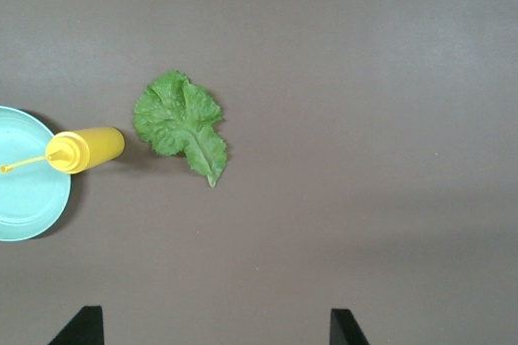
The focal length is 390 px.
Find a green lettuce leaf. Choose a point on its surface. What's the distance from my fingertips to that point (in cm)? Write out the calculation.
Where the fingertips would meet: pixel (220, 317), depth ≈ 16.4 cm
Green lettuce leaf: pixel (178, 113), depth ≈ 54.7 cm
Ahead = object depth - fingertip depth = 54.7 - 16.4 = 38.3 cm
Right of the fingertips ≈ -8.5 cm
Down from the fingertips ≈ -15.1 cm
Total distance = √(ahead² + right² + down²) = √(38.3² + (-8.5)² + (-15.1)²) = 42.0 cm
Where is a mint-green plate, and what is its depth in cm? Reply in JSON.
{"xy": [14, 205], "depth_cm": 57.7}
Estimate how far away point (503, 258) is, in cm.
58.4
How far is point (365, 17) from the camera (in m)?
0.53
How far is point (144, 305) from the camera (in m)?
0.61
